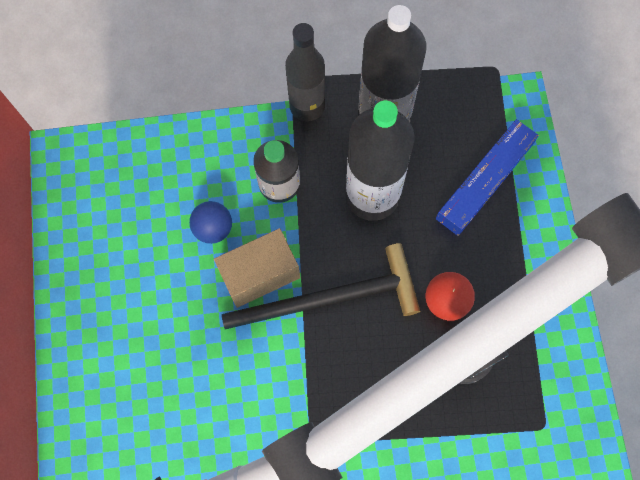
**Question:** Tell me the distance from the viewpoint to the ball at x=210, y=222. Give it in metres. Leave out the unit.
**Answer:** 1.25

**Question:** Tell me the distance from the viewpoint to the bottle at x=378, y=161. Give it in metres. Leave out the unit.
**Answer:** 1.08

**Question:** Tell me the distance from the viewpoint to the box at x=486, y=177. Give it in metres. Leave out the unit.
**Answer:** 1.29

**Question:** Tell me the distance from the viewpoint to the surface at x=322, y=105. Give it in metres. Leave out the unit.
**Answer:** 1.34

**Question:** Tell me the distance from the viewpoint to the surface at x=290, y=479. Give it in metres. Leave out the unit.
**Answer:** 0.86

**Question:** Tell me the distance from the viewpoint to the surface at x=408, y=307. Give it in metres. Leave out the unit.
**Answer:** 1.24

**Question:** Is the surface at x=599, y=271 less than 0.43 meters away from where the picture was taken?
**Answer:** No.

